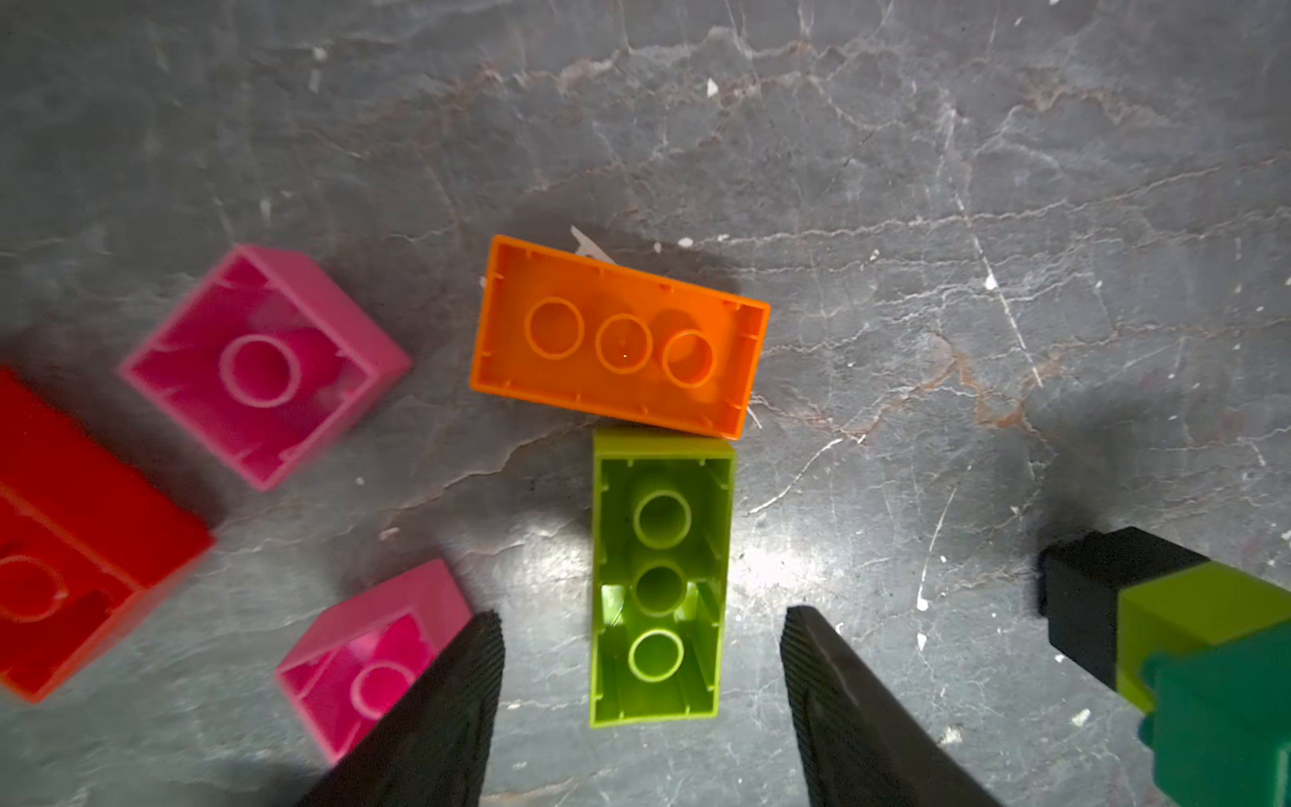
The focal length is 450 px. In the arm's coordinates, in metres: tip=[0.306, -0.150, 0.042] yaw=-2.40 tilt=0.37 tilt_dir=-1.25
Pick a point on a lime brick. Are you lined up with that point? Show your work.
Lime brick: pixel (657, 580)
Going straight down, the gripper lands at: (637, 610)
Gap right in the image ~ 0.005 m
Gap up in the image ~ 0.006 m
Image right, in the arm's axes = (cos(yaw), sin(yaw)) = (cos(-2.40), sin(-2.40)) = (-0.737, -0.675)
Image up, in the arm's axes = (-sin(yaw), cos(yaw)) = (0.675, -0.737)
Move = gap right * image right + gap up * image up = 0.005 * (-0.737, -0.675) + 0.006 * (0.675, -0.737) = (0.000, -0.008) m
New position = tip + move = (0.306, -0.150) + (0.000, -0.008) = (0.306, -0.158) m
Length of the move = sqrt(0.000**2 + (-0.008)**2) = 0.008 m
Lined up (within 0.02 m)? 0.008 < 0.02, so yes
